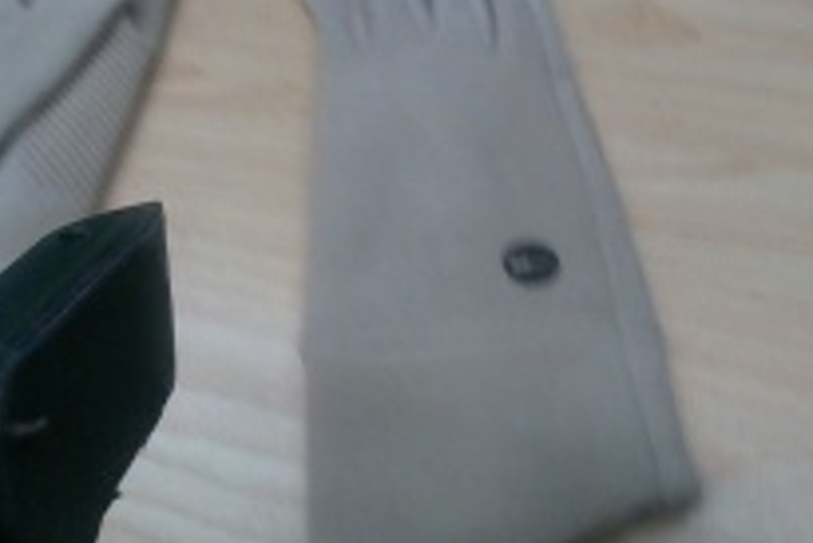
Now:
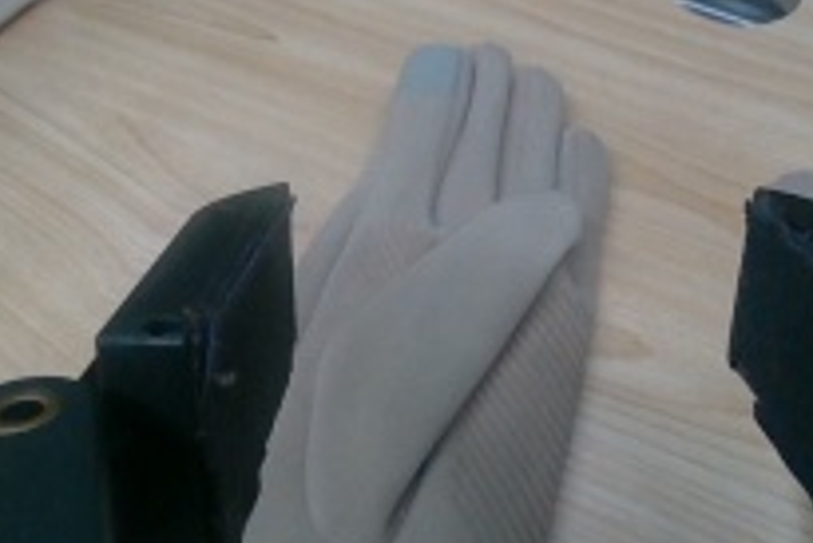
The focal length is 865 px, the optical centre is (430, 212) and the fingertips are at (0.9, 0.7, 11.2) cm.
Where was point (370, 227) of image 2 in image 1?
out of view
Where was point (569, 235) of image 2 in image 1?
out of view
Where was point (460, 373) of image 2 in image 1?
[31, 85]
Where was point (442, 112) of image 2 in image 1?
out of view
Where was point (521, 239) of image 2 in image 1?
out of view
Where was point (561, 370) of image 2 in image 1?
[126, 88]
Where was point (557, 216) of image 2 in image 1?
out of view
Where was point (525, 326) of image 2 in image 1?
[92, 57]
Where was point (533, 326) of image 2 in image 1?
[99, 58]
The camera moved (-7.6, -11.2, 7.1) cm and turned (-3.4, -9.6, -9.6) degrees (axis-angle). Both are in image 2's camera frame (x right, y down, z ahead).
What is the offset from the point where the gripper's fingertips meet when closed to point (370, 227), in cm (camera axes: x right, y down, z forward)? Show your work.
Same point in image 1: out of view, so can't triangulate
Estimated depth ≈ 24.9 cm
Right of the camera = (x - centre x) · depth / focal length = (370 - 430) · 24.9 / 865 = -1.7 cm
Down from the camera = (y - centre y) · depth / focal length = (227 - 212) · 24.9 / 865 = 0.4 cm
Offset = (right, down, depth) - fingertips = (-1.7, 0.4, 24.9) - (0.9, 0.7, 11.2) = (-2.6, -0.3, 13.7) cm
Would the fingertips close on that exact spot? no
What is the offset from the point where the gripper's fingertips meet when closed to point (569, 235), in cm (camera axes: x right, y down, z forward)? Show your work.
Same point in image 1: out of view, so can't triangulate
Estimated depth ≈ 24.4 cm
Right of the camera = (x - centre x) · depth / focal length = (569 - 430) · 24.4 / 865 = 3.9 cm
Down from the camera = (y - centre y) · depth / focal length = (235 - 212) · 24.4 / 865 = 0.6 cm
Offset = (right, down, depth) - fingertips = (3.9, 0.6, 24.4) - (0.9, 0.7, 11.2) = (3.0, -0.1, 13.2) cm
Would the fingertips close on that exact spot? no
